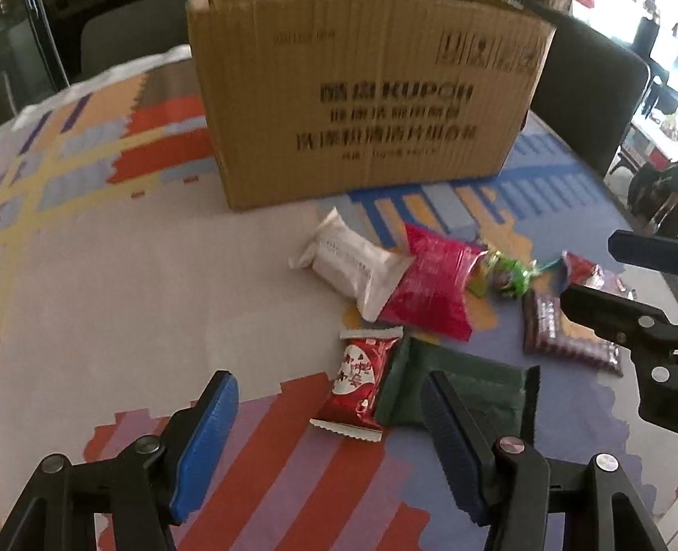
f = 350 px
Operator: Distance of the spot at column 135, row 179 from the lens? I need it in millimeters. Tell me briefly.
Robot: Looking through the camera, the spot at column 135, row 179 is about 273 millimeters away.
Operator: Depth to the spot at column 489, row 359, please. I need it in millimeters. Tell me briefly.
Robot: The z-distance from the camera to the spot at column 489, row 359 is 180 millimeters.
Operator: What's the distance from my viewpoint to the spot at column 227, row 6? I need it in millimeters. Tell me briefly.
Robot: The depth of the spot at column 227, row 6 is 126 millimeters.
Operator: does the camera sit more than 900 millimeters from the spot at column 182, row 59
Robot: no
